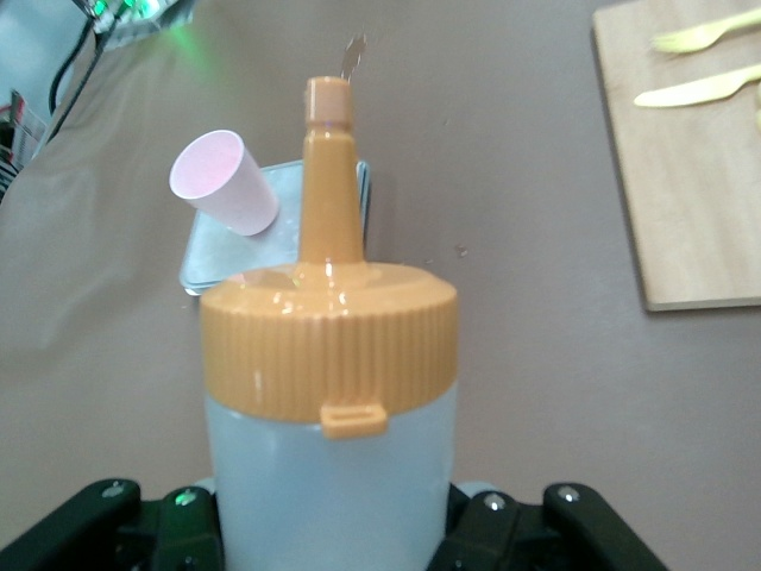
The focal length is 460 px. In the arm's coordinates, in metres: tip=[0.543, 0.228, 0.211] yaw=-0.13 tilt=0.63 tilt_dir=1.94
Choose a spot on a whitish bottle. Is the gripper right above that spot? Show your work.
Whitish bottle: at (329, 477)
Where the gripper would land: (353, 455)
Gap right in the image ≈ 0.030 m (measured in the arm's xy plane; from this camera angle, the point appears left of the landing spot)
Gap up in the image ≈ -0.010 m
Image right, in the arm's axes = (cos(yaw), sin(yaw)) = (cos(-0.13), sin(-0.13)) = (0.992, -0.130)
Image up, in the arm's axes = (-sin(yaw), cos(yaw)) = (0.130, 0.992)
Move = gap right × image right + gap up × image up = 0.030 × (0.992, -0.130) + (-0.010) × (0.130, 0.992) = (0.028, -0.014) m
Goal = tip + move = (0.543, 0.228) + (0.028, -0.014) = (0.571, 0.214) m
Length of the move = √(0.028² + (-0.014)²) = 0.031 m
Lined up (within 0.02 m)? 0.031 ≥ 0.02, so no
